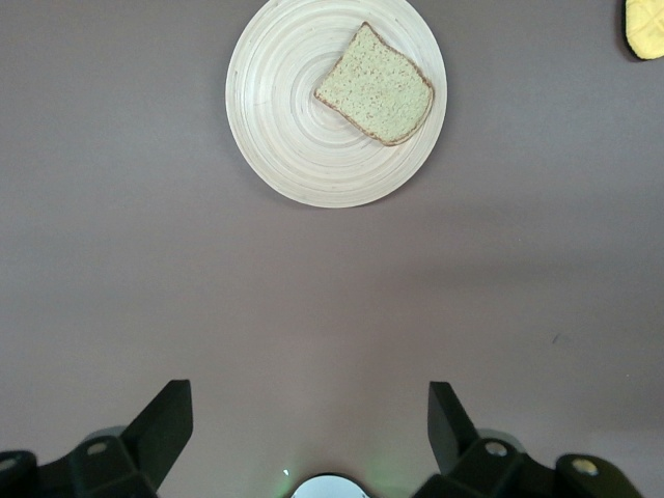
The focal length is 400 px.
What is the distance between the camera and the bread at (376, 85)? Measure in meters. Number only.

0.547

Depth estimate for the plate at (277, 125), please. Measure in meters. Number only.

0.579

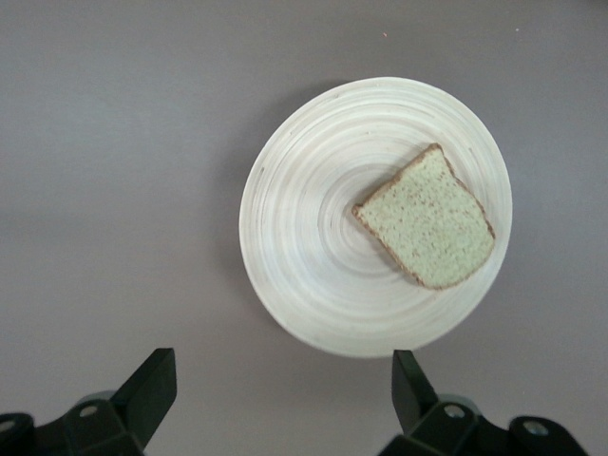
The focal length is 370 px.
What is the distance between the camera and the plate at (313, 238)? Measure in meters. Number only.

0.414

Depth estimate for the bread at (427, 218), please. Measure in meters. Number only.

0.407

